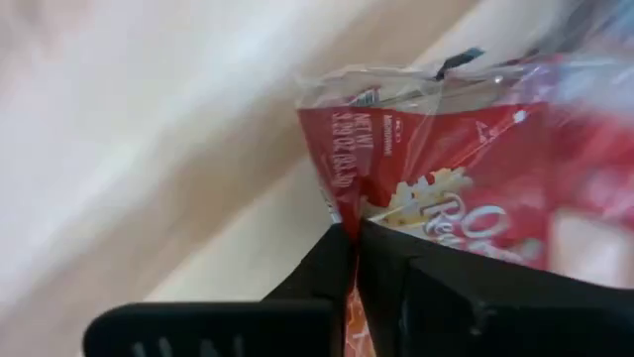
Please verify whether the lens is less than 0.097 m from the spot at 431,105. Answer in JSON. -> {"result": false}
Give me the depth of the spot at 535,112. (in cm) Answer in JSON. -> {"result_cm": 13.0}
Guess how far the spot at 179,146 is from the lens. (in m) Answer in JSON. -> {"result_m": 0.161}
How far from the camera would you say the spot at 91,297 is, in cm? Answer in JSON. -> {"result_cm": 16.4}
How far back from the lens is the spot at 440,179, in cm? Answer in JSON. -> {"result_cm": 12.5}
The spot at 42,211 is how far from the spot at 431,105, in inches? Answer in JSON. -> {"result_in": 7.5}
